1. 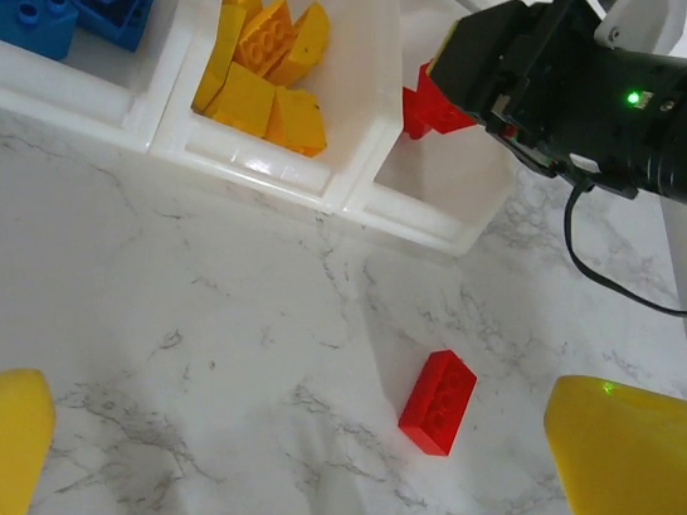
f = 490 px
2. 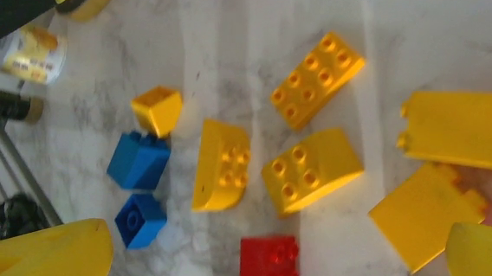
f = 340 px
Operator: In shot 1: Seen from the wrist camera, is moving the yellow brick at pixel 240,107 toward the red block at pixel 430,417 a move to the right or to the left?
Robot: Right.
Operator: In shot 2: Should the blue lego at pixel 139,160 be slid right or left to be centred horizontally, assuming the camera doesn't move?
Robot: Right.
